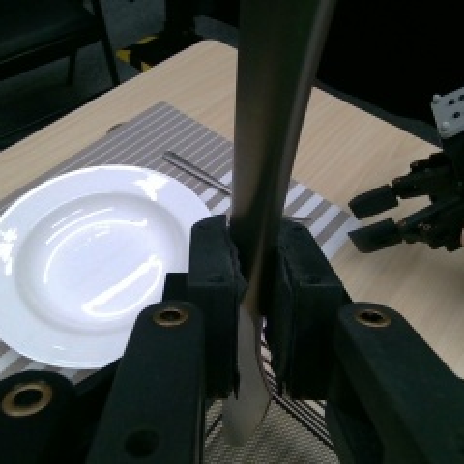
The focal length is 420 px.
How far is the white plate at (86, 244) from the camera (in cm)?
38.6
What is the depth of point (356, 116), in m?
0.552
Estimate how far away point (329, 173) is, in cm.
48.8
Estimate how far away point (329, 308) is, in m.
0.079
